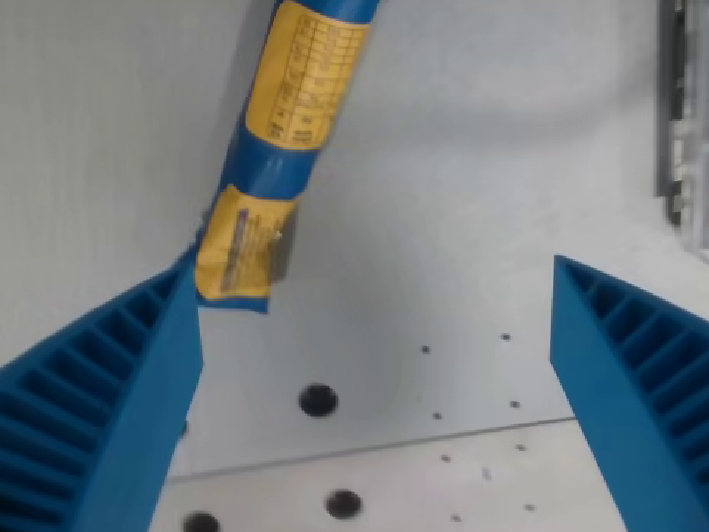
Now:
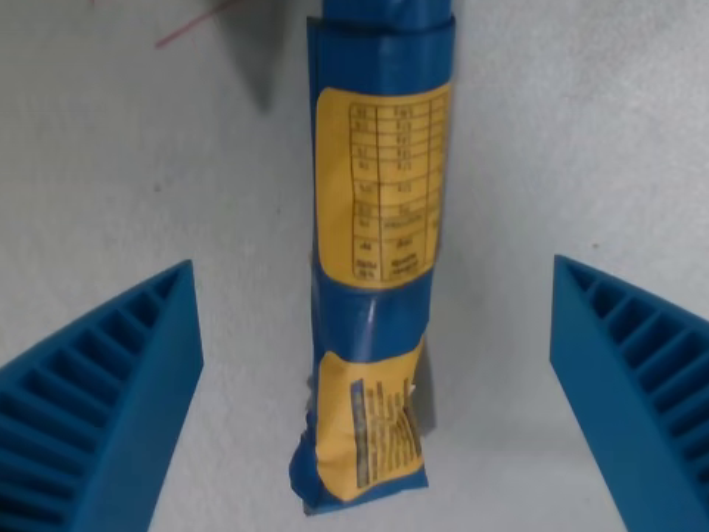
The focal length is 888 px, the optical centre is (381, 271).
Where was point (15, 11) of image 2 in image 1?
out of view
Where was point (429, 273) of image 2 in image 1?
[316, 151]
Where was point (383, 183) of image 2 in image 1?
[306, 74]
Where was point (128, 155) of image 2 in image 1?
[131, 2]
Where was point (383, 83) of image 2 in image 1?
[327, 7]
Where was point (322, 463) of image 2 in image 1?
[199, 266]
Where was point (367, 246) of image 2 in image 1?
[282, 115]
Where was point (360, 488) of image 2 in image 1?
[221, 292]
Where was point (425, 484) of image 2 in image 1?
[265, 311]
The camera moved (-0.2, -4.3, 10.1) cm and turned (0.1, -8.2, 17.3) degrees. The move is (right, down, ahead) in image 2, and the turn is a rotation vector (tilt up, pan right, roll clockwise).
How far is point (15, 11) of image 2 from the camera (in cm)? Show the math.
In image 1: out of view, so can't triangulate
Depth by eye ≈ 22.3 cm
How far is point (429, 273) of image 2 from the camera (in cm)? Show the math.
In image 1: (316, 151)
Lens distortion: small
With the camera's turn undone = (316, 151) rotated by (-0.1, 8.2, -17.3) degrees = (409, 159)
Shift in y = 159 - 273 = -114 px
Pixels from centre = 159 - 271 = -112 px
Depth = (focal length · move down - pixels from centre · move ahead) / shift = (888 · (-4.3) - (-112) · 10.1) / (-114) = (-3818.4 - (-1131.2)) / (-114) = -2687.2 / (-114) = 23.6 cm
